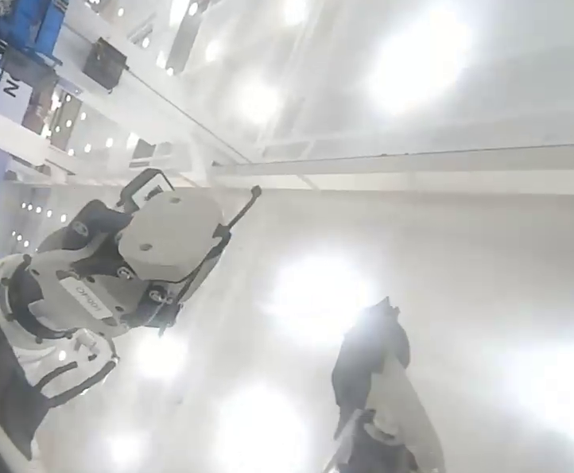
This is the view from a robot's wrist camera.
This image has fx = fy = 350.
Question: Is the spot at <19, 12> less than 7m away from where the picture was taken?
Answer: Yes.

Question: Which of the spot at <269, 387> and the spot at <471, 385> is at the greater distance from the camera?
Answer: The spot at <269, 387>.

Question: Is the spot at <226, 350> less than 3m from the camera?
Answer: No.

